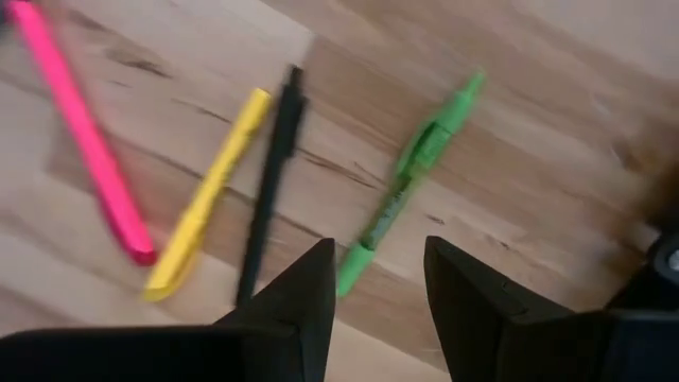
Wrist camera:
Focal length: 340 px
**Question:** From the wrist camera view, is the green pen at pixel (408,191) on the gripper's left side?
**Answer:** no

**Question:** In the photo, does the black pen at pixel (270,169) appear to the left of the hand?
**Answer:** yes

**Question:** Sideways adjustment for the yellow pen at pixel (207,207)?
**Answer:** 0.083 m left

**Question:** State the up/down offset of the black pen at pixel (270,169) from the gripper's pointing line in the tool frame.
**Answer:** 0.006 m up

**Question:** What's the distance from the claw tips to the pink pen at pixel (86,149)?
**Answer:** 0.161 m

